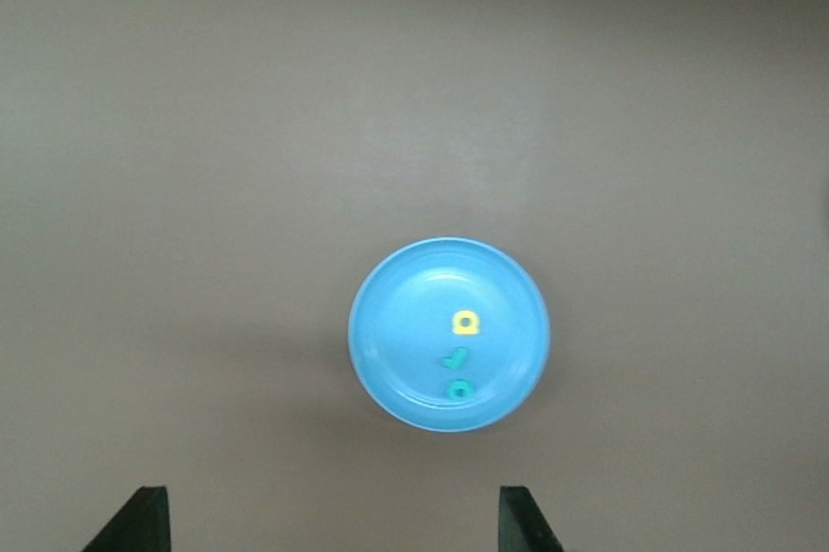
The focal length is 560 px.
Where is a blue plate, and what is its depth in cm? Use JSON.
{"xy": [448, 327], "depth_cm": 57.9}
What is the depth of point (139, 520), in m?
0.13
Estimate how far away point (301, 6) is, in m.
0.57
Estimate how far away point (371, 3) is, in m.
0.56
